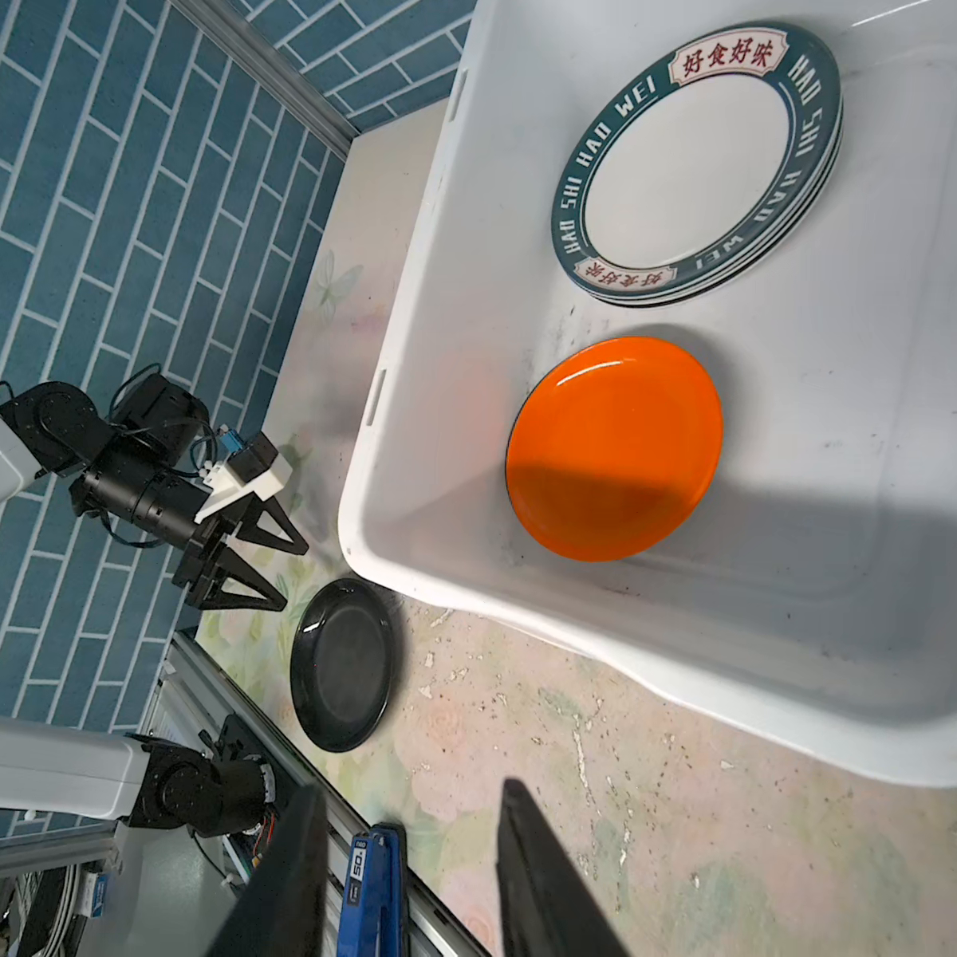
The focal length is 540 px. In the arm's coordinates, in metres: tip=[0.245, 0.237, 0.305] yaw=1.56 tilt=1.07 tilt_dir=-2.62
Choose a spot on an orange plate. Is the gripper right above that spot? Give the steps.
Orange plate: pixel (620, 420)
Where the gripper would land: (765, 759)
Error right in the picture: about -0.037 m
Error up in the picture: about 0.204 m
Picture right, in the arm's axes = (cos(yaw), sin(yaw)) = (cos(1.56), sin(1.56)) = (0.011, 1.000)
Picture up, in the arm's axes = (-sin(yaw), cos(yaw)) = (-1.000, 0.011)
Move = error right * picture right + error up * picture up = -0.037 * (0.011, 1.000) + 0.204 * (-1.000, 0.011) = (-0.204, -0.035) m
Goal = tip + move = (0.245, 0.237) + (-0.204, -0.035) = (0.041, 0.202) m
Distance to move = sqrt((-0.204)^2 + (-0.035)^2) = 0.207 m
Lined up (within 0.02 m)? 0.207 >= 0.02, so no
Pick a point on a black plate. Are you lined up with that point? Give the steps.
Black plate: pixel (344, 659)
Where the gripper would land: (765, 759)
Error right in the picture: about -0.337 m
Error up in the picture: about 0.077 m
Picture right, in the arm's axes = (cos(yaw), sin(yaw)) = (cos(1.56), sin(1.56)) = (0.011, 1.000)
Picture up, in the arm's axes = (-sin(yaw), cos(yaw)) = (-1.000, 0.011)
Move = error right * picture right + error up * picture up = -0.337 * (0.011, 1.000) + 0.077 * (-1.000, 0.011) = (-0.081, -0.336) m
Goal = tip + move = (0.245, 0.237) + (-0.081, -0.336) = (0.164, -0.099) m
Distance to move = sqrt((-0.081)^2 + (-0.336)^2) = 0.346 m
Lined up (within 0.02 m)? 0.346 >= 0.02, so no
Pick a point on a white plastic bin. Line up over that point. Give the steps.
White plastic bin: pixel (876, 603)
Where the gripper would land: (765, 759)
Error right in the picture: about 0.066 m
Error up in the picture: about 0.070 m
Picture right, in the arm's axes = (cos(yaw), sin(yaw)) = (cos(1.56), sin(1.56)) = (0.011, 1.000)
Picture up, in the arm's axes = (-sin(yaw), cos(yaw)) = (-1.000, 0.011)
Move = error right * picture right + error up * picture up = 0.066 * (0.011, 1.000) + 0.070 * (-1.000, 0.011) = (-0.069, 0.067) m
Goal = tip + move = (0.245, 0.237) + (-0.069, 0.067) = (0.176, 0.304) m
Distance to move = sqrt((-0.069)^2 + 0.067^2) = 0.096 m
Lined up to begin with (within 0.02 m)? 0.096 >= 0.02, so no
